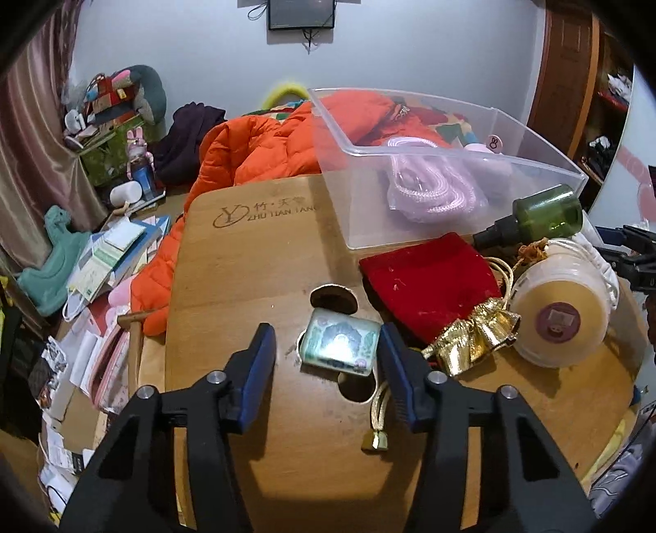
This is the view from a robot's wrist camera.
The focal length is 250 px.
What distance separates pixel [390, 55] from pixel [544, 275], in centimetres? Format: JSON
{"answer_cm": 185.2}

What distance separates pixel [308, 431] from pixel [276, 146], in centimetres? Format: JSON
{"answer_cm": 32.3}

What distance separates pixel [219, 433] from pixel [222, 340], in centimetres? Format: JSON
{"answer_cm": 7.9}

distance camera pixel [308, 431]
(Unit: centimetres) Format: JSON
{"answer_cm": 9.8}

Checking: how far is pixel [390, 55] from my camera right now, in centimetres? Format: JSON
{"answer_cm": 123.3}

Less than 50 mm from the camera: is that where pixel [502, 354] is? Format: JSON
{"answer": false}

